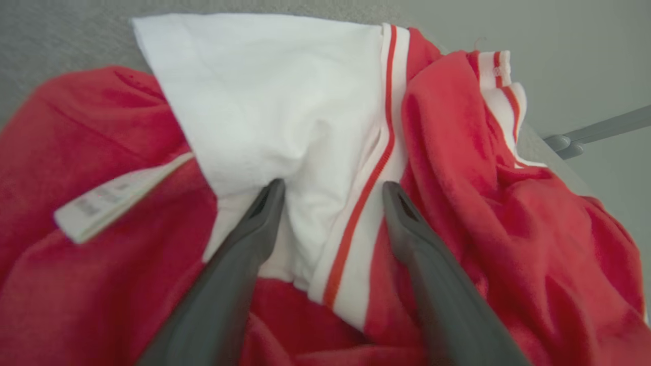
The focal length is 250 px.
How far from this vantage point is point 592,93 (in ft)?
1.26

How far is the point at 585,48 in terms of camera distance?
0.34 metres

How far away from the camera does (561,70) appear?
376 millimetres

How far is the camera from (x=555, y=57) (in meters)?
0.36

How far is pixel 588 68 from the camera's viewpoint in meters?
0.35
